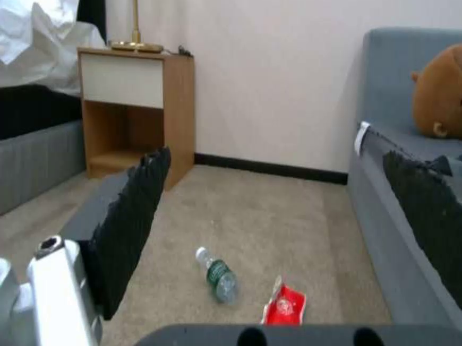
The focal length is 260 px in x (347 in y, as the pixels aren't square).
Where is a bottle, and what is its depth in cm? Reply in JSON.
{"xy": [219, 279], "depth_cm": 64.3}
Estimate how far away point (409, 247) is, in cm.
52.3
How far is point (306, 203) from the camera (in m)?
1.148
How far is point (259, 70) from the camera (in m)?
1.322
